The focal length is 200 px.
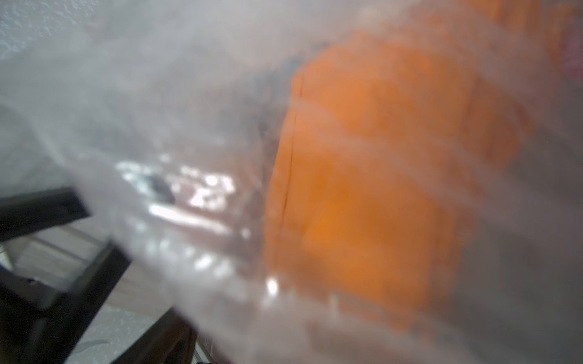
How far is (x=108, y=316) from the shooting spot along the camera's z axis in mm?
467

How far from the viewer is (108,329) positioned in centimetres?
46.5

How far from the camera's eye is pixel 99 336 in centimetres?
45.4

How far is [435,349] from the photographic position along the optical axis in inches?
2.39

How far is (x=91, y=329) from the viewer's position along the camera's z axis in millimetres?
448

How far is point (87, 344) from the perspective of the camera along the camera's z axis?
443 millimetres

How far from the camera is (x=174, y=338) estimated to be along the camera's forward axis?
0.075m

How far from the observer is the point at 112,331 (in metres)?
0.468

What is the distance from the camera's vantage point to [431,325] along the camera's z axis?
175mm

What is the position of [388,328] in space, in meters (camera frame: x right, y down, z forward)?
(0.041, 0.054, 0.081)
